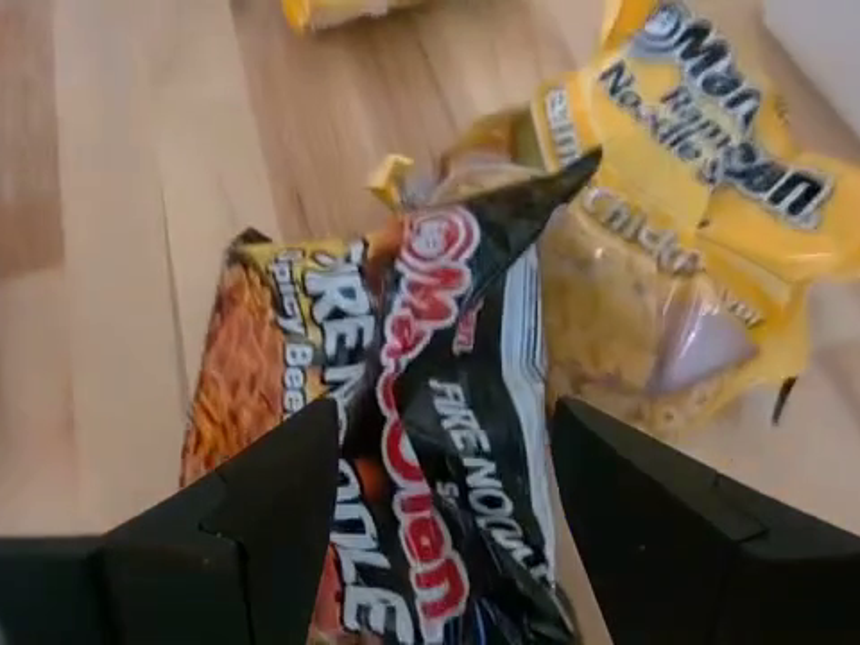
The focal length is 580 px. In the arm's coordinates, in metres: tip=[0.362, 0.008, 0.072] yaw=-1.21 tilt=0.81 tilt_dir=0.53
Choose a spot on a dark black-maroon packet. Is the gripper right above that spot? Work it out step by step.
Dark black-maroon packet: pixel (450, 404)
Spot straight below the gripper: (455, 441)
Error right in the picture ≈ -0.001 m
Error up in the picture ≈ 0.008 m
Picture right, in the arm's axes = (cos(yaw), sin(yaw)) = (cos(-1.21), sin(-1.21)) = (0.353, -0.936)
Picture up, in the arm's axes = (-sin(yaw), cos(yaw)) = (0.936, 0.353)
Move = error right · picture right + error up · picture up = -0.001 · (0.353, -0.936) + 0.008 · (0.936, 0.353) = (0.007, 0.004) m
Target = tip + move = (0.362, 0.008) + (0.007, 0.004) = (0.369, 0.012) m
Distance to move = √(0.007² + 0.004²) = 0.008 m
Lined up (within 0.02 m)? 0.008 < 0.02, so yes
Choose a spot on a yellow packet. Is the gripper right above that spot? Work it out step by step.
Yellow packet: pixel (692, 233)
Spot straight below the gripper: (455, 441)
Error right in the picture ≈ 0.063 m
Error up in the picture ≈ 0.057 m
Picture right, in the arm's axes = (cos(yaw), sin(yaw)) = (cos(-1.21), sin(-1.21)) = (0.353, -0.936)
Picture up, in the arm's axes = (-sin(yaw), cos(yaw)) = (0.936, 0.353)
Move = error right · picture right + error up · picture up = 0.063 · (0.353, -0.936) + 0.057 · (0.936, 0.353) = (0.076, -0.039) m
Target = tip + move = (0.362, 0.008) + (0.076, -0.039) = (0.438, -0.031) m
Distance to move = √(0.076² + (-0.039)²) = 0.085 m
Lined up (within 0.02 m)? 0.085 ≥ 0.02, so no
